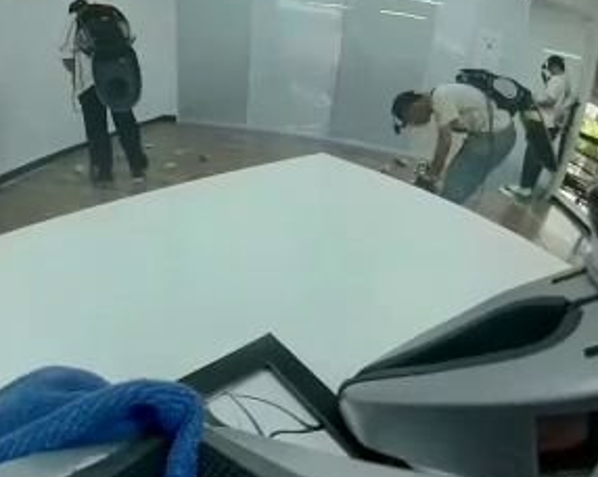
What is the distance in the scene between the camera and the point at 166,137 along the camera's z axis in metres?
3.582

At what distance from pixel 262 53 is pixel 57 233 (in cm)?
449.4

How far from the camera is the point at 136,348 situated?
15.7 centimetres

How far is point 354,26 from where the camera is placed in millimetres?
3756

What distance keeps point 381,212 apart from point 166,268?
0.269m

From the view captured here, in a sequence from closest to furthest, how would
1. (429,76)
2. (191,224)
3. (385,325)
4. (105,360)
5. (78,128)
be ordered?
(105,360), (385,325), (191,224), (78,128), (429,76)

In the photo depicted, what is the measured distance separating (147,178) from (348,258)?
2511 millimetres

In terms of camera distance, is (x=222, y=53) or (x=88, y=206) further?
(x=222, y=53)

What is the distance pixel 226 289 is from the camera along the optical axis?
0.220 m

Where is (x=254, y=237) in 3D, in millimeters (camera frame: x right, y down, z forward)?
(-40, -1, 287)

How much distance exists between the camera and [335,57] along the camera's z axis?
12.913 ft

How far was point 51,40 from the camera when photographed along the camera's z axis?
2.176 m

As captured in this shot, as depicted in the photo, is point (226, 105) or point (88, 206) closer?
point (88, 206)

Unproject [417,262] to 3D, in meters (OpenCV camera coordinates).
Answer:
(0.113, 0.021, 0.315)

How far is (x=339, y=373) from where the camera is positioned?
0.184 meters

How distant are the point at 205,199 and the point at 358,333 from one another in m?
0.208

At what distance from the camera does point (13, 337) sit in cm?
13.0
